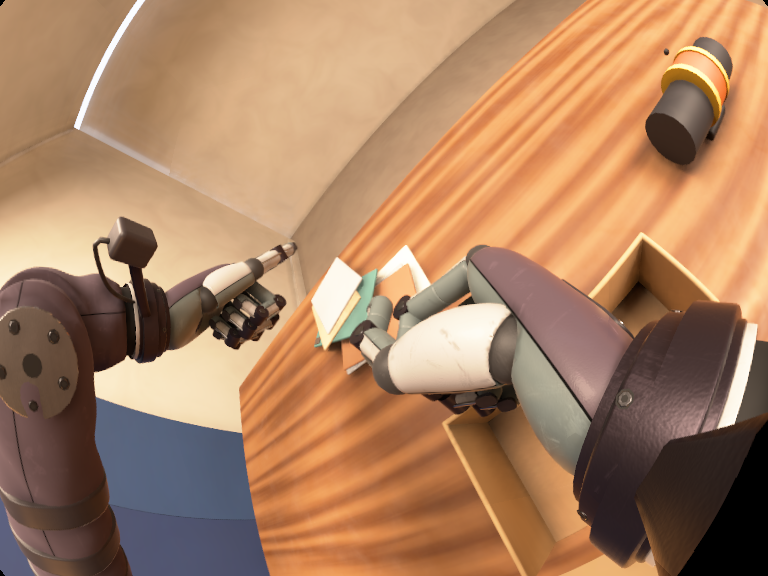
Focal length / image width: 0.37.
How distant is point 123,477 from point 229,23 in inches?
115.65

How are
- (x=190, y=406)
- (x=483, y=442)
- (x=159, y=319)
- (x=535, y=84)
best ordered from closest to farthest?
(x=159, y=319) → (x=483, y=442) → (x=535, y=84) → (x=190, y=406)

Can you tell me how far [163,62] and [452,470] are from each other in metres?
3.065

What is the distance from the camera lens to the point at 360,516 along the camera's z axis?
25.9 centimetres

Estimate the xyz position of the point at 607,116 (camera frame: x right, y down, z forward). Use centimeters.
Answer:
(25.3, -19.4, 21.3)

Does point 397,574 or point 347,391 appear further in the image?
point 347,391

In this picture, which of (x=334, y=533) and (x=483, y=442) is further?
(x=334, y=533)

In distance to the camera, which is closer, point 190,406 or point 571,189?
point 571,189

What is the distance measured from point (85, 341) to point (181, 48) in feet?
9.413

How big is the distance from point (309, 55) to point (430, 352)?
278.2 cm

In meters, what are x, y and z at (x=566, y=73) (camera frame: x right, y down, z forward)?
(0.259, -0.305, 0.268)

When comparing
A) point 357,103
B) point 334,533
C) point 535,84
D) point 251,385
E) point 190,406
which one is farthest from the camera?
point 357,103

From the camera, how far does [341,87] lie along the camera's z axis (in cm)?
215.5

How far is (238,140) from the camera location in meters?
2.138

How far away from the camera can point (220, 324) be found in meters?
0.240

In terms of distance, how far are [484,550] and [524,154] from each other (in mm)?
410

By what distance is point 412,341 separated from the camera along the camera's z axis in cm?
10.0

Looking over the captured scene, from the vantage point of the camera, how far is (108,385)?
68.8 cm

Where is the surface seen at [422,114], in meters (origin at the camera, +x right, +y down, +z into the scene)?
(0.316, -1.426, 2.048)

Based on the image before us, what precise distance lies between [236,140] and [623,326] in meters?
2.844

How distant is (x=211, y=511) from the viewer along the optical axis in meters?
0.539

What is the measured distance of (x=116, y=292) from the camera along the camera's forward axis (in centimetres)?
12.6

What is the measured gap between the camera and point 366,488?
0.271 m
